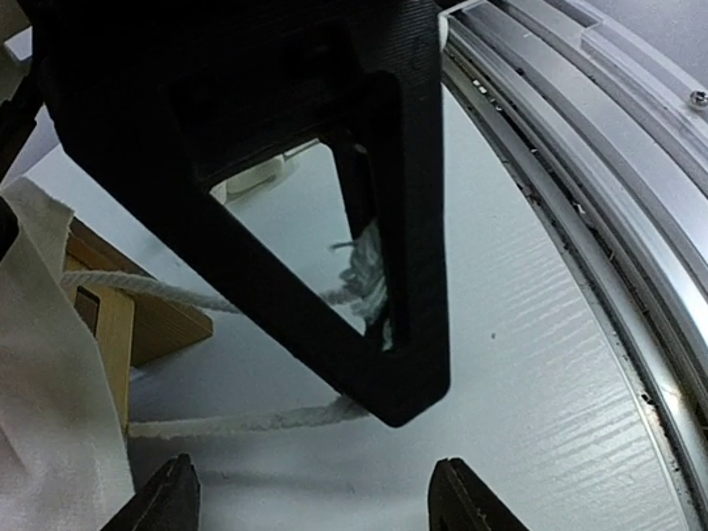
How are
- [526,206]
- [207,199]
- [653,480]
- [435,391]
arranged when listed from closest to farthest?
[207,199] → [435,391] → [653,480] → [526,206]

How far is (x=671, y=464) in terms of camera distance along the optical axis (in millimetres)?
117

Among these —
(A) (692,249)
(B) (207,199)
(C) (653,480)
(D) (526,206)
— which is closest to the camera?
(B) (207,199)

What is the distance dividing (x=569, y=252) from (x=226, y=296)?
153mm

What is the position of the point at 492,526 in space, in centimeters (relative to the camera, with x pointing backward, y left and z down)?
(-6.5, -2.4, 4.4)

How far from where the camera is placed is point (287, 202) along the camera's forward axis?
0.828 feet

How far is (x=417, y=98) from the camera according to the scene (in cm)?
7.1

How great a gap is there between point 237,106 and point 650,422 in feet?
0.522

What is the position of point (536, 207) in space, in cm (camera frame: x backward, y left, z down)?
(-18.9, -8.3, -2.5)

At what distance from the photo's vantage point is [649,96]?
6.97 inches

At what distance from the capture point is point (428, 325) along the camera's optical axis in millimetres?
83

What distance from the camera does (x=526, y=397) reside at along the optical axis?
0.151 m

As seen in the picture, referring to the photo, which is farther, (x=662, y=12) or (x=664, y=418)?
(x=662, y=12)

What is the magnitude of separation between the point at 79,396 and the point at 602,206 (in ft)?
0.656

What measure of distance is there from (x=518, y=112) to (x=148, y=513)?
0.752 feet

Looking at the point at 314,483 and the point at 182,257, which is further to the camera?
the point at 314,483

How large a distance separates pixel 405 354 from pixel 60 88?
0.072m

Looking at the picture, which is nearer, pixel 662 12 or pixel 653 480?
pixel 653 480

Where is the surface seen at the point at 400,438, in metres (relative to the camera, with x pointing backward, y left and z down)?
(-0.162, -0.018, 0.066)

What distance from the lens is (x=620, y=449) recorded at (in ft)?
0.419

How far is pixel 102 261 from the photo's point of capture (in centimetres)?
16.8

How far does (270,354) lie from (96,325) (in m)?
0.081

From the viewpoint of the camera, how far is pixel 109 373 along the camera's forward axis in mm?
154
